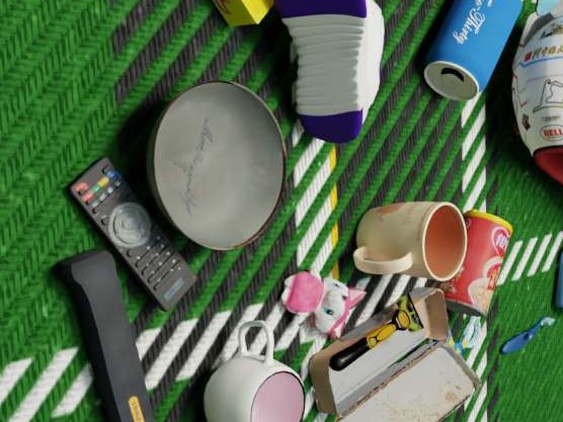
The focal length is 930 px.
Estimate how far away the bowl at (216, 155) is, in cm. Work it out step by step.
Edge pixels: (217, 80), (217, 250)
Physical size across the line of sight ~ 15.1 cm
Size in pixels = 250 - 80 = 170 px
Distance = focal length * physical size / size in pixels = 930 * 15.1 / 170 = 82.6 cm
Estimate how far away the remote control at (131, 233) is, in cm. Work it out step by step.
Edge pixels: (84, 172), (184, 294)
Physical size across the line of sight ~ 13.6 cm
Size in pixels = sqrt((184 - 84)**2 + (294 - 172)**2) = 158 px
Distance = focal length * physical size / size in pixels = 930 * 13.6 / 158 = 80.1 cm
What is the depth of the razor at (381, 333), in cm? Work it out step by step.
Edge pixels: (329, 362), (419, 315)
Physical size across the line of sight ~ 11.1 cm
Size in pixels = sqrt((419 - 329)**2 + (362 - 315)**2) = 102 px
Distance = focal length * physical size / size in pixels = 930 * 11.1 / 102 = 101.2 cm
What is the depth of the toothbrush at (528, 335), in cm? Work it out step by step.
Edge pixels: (501, 353), (554, 319)
Physical size across the line of sight ~ 9.1 cm
Size in pixels = sqrt((554 - 501)**2 + (353 - 319)**2) = 63 px
Distance = focal length * physical size / size in pixels = 930 * 9.1 / 63 = 134.3 cm
